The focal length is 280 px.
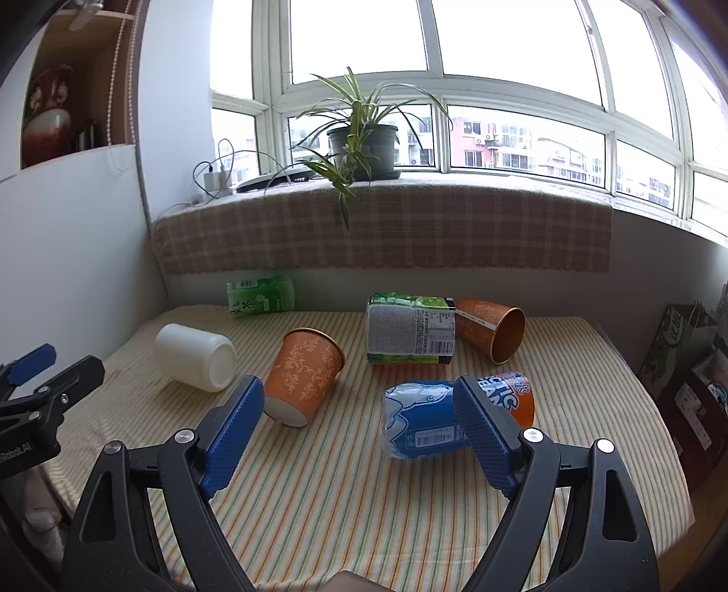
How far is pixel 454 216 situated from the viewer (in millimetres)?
394

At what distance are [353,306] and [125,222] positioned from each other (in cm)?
52.4

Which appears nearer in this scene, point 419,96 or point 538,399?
point 538,399

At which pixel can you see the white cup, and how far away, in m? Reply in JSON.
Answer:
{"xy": [196, 358], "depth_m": 0.271}

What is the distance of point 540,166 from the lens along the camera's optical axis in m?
0.962

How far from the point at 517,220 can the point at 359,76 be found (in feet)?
3.179

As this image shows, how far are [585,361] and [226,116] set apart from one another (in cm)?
120.4

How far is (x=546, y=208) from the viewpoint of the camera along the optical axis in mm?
356

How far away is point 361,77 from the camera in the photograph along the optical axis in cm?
87.1

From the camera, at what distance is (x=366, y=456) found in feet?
0.728

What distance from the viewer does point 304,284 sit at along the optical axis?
19.37 inches

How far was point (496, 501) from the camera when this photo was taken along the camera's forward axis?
161 mm

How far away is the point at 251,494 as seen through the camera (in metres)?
0.184

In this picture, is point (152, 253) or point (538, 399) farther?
point (152, 253)

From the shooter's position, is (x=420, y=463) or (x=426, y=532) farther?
(x=420, y=463)

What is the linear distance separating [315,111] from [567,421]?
69.2 cm

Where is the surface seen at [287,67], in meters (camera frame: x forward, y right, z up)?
(0.866, -0.306, 1.019)

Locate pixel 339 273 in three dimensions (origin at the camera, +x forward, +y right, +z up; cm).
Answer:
(47.3, -3.2, 4.9)
